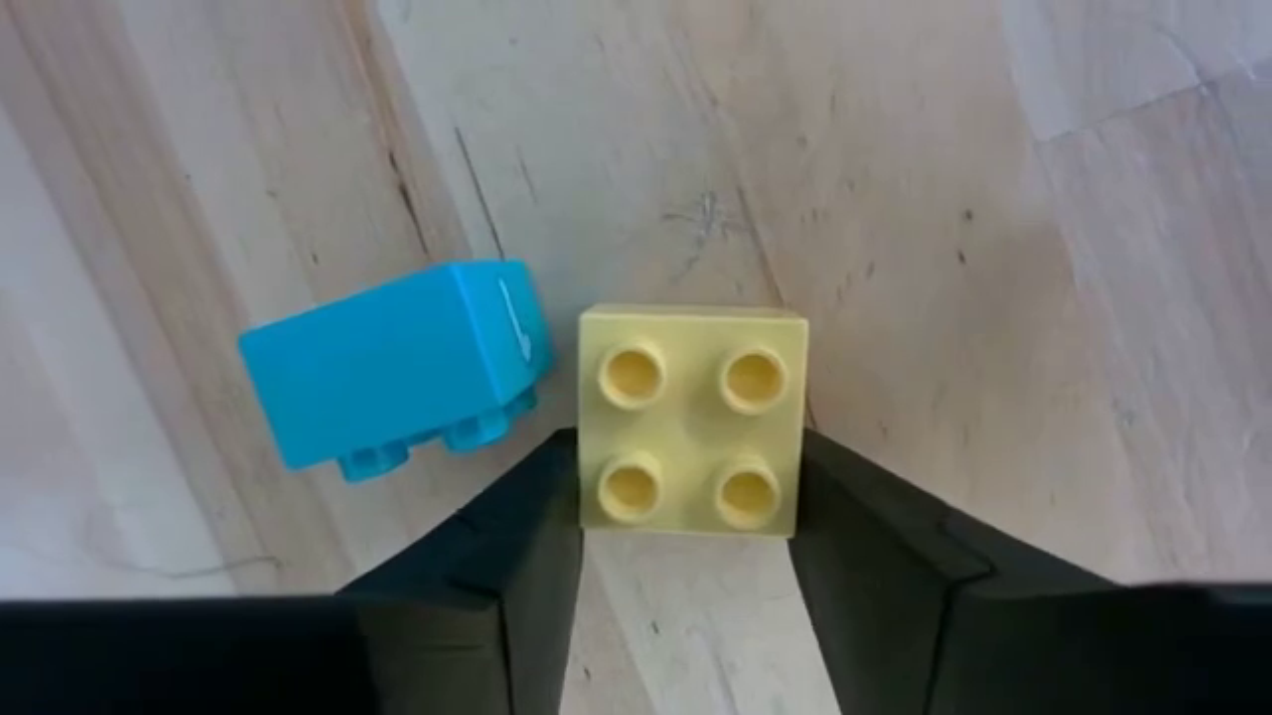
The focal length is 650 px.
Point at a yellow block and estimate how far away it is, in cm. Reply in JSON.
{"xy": [692, 416], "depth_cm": 8.7}
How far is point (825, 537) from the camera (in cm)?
8.5
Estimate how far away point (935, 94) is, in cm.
9.5
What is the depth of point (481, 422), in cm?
8.1
